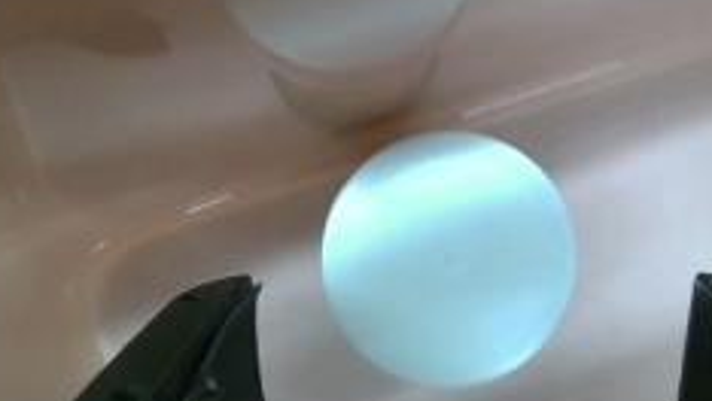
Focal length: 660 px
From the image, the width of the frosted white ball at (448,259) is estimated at 4.0 cm.
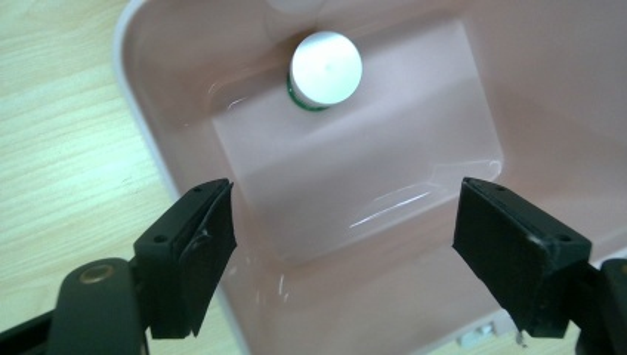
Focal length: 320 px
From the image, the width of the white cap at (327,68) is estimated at 4.1 cm.
